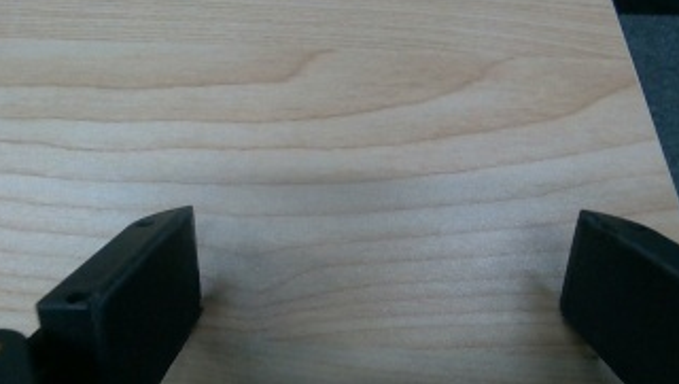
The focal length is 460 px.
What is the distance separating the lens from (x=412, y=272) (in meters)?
0.10

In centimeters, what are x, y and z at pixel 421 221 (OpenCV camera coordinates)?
(1.9, 0.7, 11.0)

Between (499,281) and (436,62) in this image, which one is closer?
(499,281)

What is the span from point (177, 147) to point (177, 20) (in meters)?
0.05

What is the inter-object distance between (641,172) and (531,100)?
3.3 cm

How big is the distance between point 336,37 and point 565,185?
0.08 meters

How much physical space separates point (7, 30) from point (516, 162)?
0.16 m

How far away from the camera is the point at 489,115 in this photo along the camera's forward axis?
0.13 m

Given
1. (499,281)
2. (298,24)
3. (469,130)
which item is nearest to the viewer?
(499,281)

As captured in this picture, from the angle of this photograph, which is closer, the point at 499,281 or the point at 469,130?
the point at 499,281

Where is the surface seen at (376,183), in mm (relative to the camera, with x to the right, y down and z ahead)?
(9, -2, 115)

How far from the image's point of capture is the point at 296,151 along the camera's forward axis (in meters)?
0.12

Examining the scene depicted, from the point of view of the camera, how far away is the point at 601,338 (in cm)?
7.8

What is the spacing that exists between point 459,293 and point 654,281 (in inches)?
1.57

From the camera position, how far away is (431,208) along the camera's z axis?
4.39 inches

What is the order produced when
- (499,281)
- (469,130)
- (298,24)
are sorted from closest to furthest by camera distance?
(499,281) < (469,130) < (298,24)

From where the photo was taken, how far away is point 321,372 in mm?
92

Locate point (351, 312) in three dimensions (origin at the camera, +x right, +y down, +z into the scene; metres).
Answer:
(0.003, 0.026, 0.099)

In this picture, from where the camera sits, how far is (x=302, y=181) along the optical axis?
0.12 meters

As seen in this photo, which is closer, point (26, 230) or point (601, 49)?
point (26, 230)

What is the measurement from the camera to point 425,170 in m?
0.12

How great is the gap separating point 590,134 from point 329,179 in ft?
0.23

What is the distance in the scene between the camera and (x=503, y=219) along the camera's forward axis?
0.362ft
